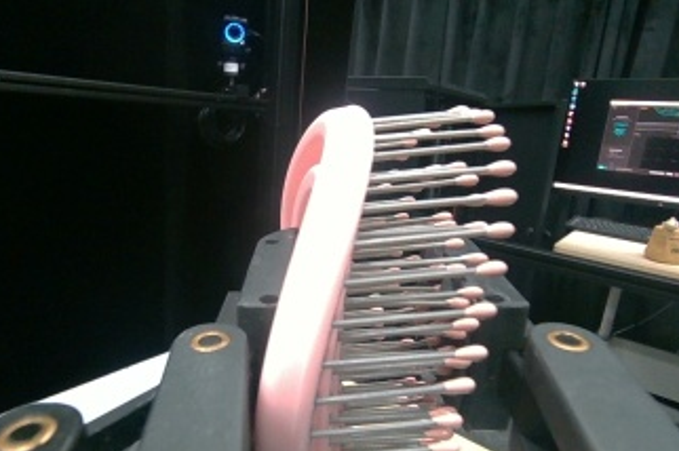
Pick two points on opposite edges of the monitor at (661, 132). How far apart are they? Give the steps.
True size ≈ 35.2 cm
Edges: (661, 81), (661, 205)
Size in the image = 205 − 81 = 124 px
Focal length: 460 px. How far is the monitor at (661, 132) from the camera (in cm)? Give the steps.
Depth = focal length × true size / size in the image = 460 × 35.2 / 124 = 130.6 cm
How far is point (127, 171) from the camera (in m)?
1.221
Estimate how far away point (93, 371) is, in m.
1.276
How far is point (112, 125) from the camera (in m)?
1.165
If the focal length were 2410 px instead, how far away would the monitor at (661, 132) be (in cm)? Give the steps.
Depth = focal length × true size / size in the image = 2410 × 35.2 / 124 = 684.1 cm
